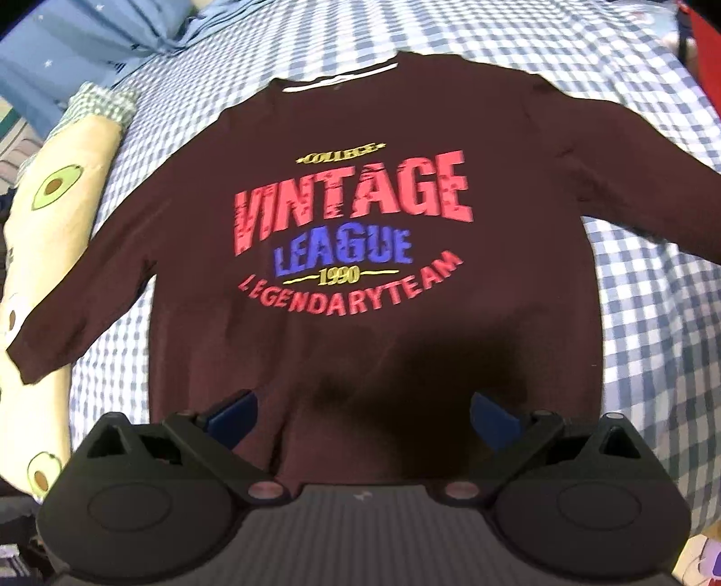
[INFO] deeper of point (437,424) and point (288,198): Point (288,198)
[INFO] depth at point (175,244): 15.8 inches
[INFO] point (505,60) depth from viewpoint: 14.4 inches
